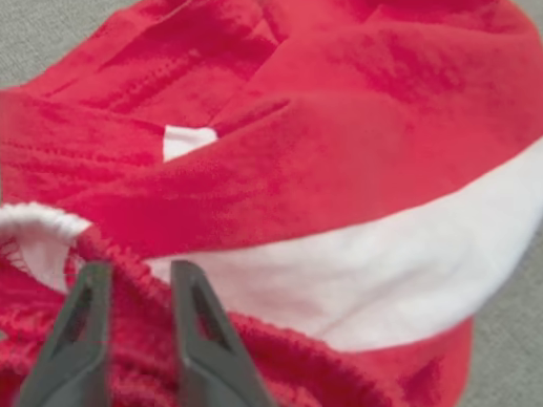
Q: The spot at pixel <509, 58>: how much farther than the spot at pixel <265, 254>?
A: 2.1 inches
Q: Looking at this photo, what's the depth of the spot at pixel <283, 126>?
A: 4.8 inches
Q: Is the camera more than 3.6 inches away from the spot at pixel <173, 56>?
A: yes
